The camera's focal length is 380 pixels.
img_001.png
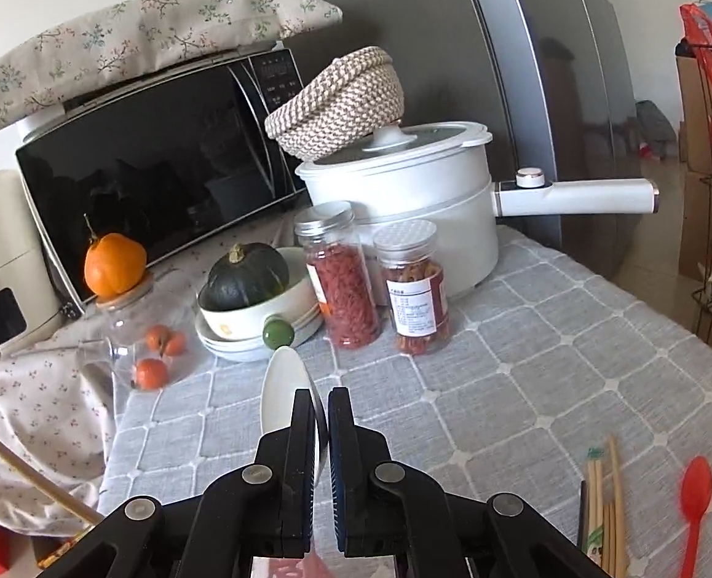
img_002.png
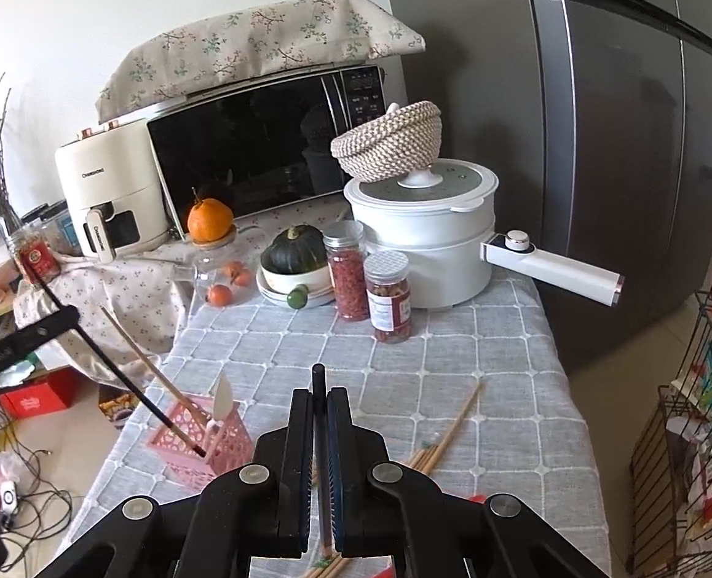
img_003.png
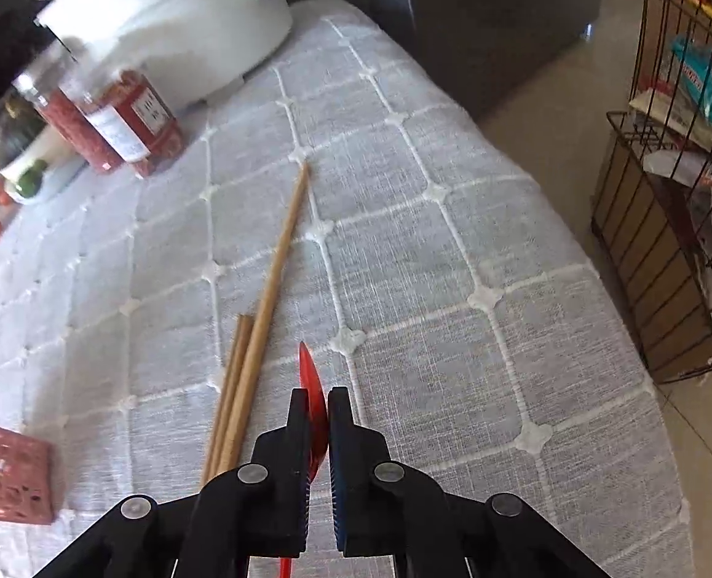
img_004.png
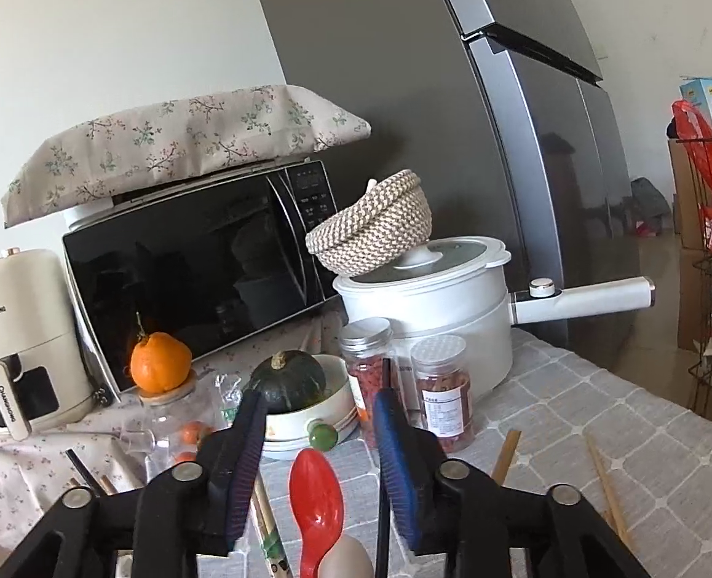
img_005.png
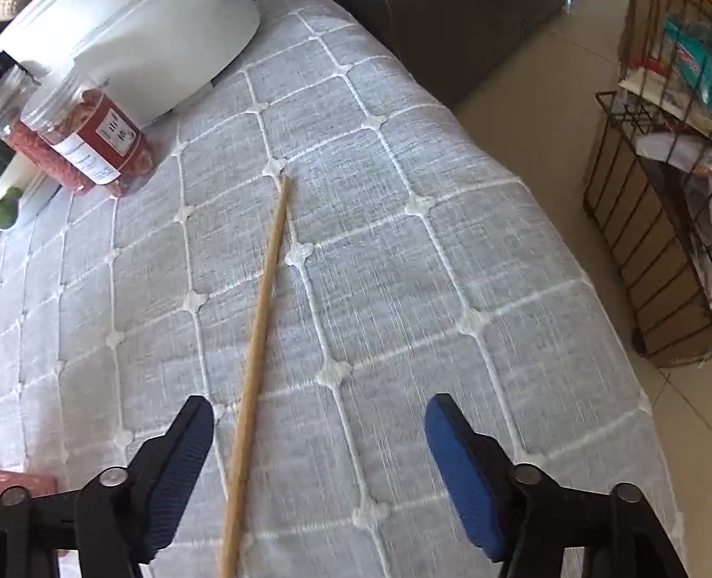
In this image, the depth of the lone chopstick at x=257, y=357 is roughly 190 millimetres.
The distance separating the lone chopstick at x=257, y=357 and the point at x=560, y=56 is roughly 842 millimetres.
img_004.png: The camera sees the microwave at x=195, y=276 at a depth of 524 millimetres.
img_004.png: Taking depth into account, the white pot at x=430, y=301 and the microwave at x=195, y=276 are 339 millimetres apart.
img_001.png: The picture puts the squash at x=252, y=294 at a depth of 406 millimetres.
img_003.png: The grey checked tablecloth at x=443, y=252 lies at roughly 194 millimetres from the camera.
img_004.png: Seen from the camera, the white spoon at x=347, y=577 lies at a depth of 142 millimetres.
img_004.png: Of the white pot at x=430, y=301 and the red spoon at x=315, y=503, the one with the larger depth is the white pot.
